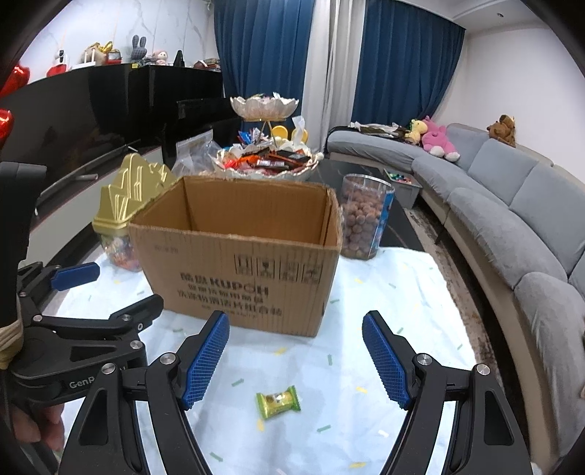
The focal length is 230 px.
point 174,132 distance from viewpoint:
147.5 centimeters
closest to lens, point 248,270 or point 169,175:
point 248,270
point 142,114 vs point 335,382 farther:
point 142,114
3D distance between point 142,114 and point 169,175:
161.2 centimeters
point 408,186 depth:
151.2 centimeters
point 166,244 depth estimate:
20.6 centimeters
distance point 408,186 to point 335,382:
164.7 centimeters
